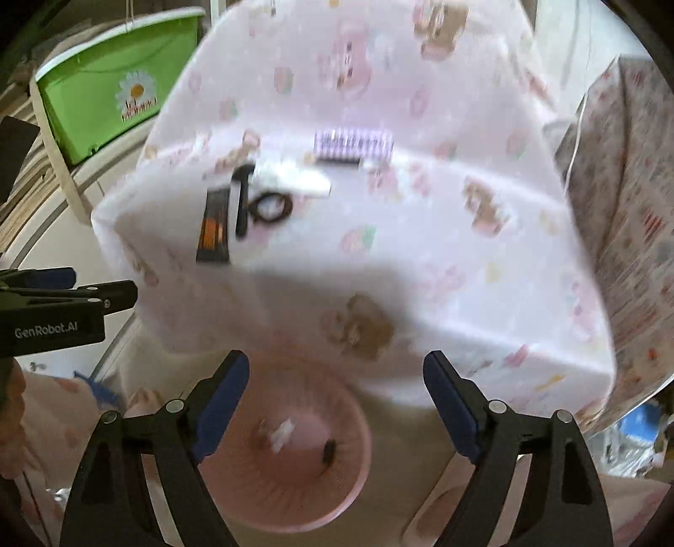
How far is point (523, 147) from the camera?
0.642 feet

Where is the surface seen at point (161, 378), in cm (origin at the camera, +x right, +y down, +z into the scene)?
(-42.4, 23.1, 49.2)

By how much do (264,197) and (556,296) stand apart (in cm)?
24.9

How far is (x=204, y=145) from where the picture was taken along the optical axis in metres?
0.275

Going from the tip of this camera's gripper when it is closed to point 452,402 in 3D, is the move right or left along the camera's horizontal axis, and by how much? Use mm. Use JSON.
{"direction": "right", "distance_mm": 39}

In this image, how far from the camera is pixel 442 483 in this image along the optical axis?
0.363m

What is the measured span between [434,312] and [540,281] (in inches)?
4.16

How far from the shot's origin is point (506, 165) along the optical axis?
223mm

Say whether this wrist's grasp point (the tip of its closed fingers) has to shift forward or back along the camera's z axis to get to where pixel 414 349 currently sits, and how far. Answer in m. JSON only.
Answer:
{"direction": "forward", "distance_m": 0.035}

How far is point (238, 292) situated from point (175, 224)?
0.083m

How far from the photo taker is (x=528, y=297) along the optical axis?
5.77 inches

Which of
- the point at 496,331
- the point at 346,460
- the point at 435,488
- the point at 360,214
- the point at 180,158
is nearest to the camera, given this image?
the point at 496,331

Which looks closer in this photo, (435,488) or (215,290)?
(215,290)

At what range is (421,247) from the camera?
17.1 centimetres

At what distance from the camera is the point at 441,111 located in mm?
208

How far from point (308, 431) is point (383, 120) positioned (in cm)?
52.5

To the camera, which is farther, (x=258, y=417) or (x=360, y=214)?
(x=258, y=417)

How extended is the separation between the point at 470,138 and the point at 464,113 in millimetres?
30

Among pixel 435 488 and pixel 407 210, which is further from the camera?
pixel 435 488

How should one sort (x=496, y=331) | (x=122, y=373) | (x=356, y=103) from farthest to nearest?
1. (x=122, y=373)
2. (x=356, y=103)
3. (x=496, y=331)

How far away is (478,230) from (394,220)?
0.237 ft

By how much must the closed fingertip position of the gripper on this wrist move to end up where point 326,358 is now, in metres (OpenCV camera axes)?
(-0.012, 0.037, 0.118)

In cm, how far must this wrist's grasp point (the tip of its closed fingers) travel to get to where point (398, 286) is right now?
5.4

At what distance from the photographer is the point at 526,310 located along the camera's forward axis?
0.459ft

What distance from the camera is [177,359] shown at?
52.6 centimetres

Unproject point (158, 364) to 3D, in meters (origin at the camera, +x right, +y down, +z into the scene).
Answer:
(-0.446, 0.202, 0.512)

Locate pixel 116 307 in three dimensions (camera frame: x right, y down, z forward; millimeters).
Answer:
(-134, 14, 114)
